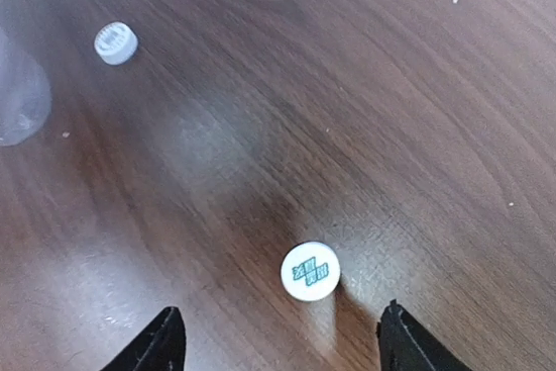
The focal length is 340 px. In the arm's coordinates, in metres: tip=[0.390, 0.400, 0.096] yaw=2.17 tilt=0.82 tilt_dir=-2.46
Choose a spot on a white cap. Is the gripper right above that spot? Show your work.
White cap: at (310, 269)
Where the gripper would land: (296, 307)
Gap right in the image: about 0.008 m
Gap up in the image: about 0.020 m
Image right, in the arm's axes = (cos(yaw), sin(yaw)) = (cos(2.17), sin(2.17)) = (-0.564, 0.826)
Image up, in the arm's axes = (-sin(yaw), cos(yaw)) = (-0.826, -0.564)
Move = gap right * image right + gap up * image up = 0.008 * (-0.564, 0.826) + 0.020 * (-0.826, -0.564) = (-0.021, -0.005) m
New position = tip + move = (0.390, 0.400) + (-0.021, -0.005) = (0.369, 0.395) m
Distance to move = sqrt((-0.021)^2 + (-0.005)^2) = 0.022 m
Lined up (within 0.02 m)? 0.022 >= 0.02, so no
